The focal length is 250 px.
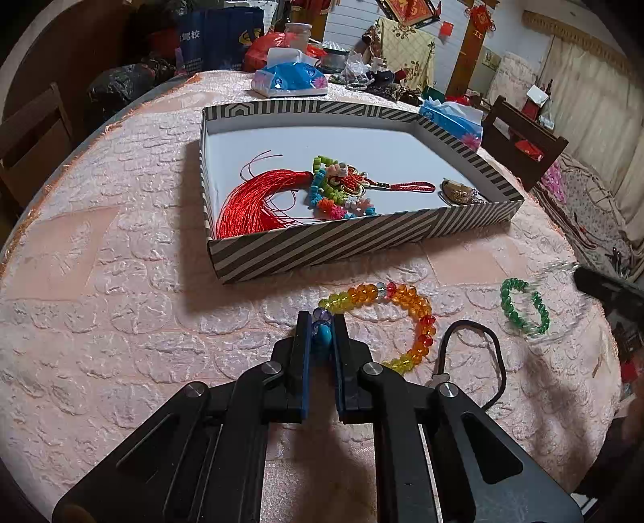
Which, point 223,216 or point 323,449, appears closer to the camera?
point 323,449

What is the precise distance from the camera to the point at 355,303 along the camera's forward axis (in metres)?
0.14

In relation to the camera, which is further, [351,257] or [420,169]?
[420,169]

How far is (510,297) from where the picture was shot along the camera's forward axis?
16.3 centimetres

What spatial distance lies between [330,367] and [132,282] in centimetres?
12.8

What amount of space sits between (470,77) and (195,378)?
158.72 inches

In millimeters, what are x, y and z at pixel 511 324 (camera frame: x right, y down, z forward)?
(150, 48, 144)

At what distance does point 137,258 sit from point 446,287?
0.699 feet

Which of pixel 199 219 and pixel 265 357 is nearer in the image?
pixel 265 357

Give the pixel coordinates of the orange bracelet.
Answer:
(403, 318)

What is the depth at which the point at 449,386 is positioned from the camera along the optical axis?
0.07m

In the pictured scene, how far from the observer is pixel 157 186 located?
0.595 ft

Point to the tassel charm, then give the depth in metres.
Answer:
(258,201), 0.172 metres

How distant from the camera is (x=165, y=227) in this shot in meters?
0.15

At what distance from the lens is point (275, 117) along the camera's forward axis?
0.27 m

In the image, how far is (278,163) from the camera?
21.8 centimetres

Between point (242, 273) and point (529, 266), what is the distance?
27.3cm

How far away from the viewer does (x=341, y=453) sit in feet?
0.29

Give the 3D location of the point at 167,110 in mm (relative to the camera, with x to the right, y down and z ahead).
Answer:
(-268, -272, 316)
